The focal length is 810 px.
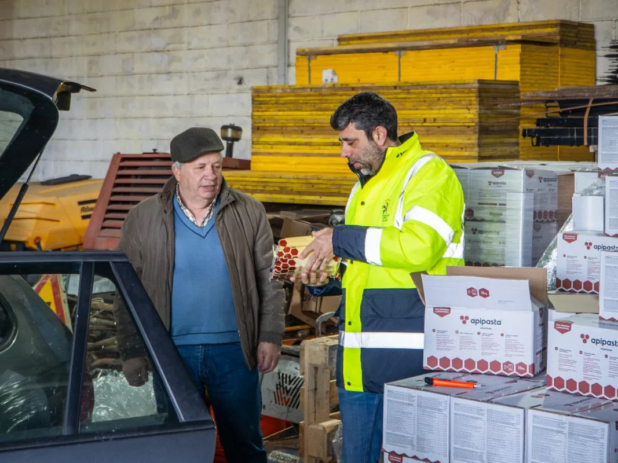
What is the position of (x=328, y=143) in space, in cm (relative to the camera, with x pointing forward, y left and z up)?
(686, -17, 74)

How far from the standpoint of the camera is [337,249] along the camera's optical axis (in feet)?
9.58

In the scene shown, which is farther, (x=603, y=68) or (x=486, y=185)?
(x=603, y=68)

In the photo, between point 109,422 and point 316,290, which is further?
point 316,290

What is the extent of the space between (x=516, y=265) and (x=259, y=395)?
132cm

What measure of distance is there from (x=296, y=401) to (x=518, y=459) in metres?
2.63

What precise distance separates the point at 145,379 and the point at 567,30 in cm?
626

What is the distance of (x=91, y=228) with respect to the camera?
7414mm

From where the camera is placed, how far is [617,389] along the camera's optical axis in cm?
259

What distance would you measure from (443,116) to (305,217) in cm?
133

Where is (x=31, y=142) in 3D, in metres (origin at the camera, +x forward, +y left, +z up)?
(3.01, 1.03, 0.33)

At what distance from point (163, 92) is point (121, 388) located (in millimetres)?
9002

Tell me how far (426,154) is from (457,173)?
98cm

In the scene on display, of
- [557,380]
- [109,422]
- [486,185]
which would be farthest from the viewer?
[486,185]

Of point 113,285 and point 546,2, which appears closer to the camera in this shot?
point 113,285

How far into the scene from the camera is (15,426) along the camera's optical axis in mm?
1861

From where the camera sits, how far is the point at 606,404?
2556 mm

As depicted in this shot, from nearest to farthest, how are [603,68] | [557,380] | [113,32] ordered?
[557,380] → [603,68] → [113,32]

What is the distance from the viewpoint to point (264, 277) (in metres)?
3.60

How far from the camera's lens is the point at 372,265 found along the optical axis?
2.95 m

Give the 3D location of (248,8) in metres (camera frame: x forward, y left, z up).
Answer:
(9.72, 0.73, 2.66)

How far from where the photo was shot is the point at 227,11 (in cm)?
991

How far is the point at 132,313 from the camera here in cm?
202
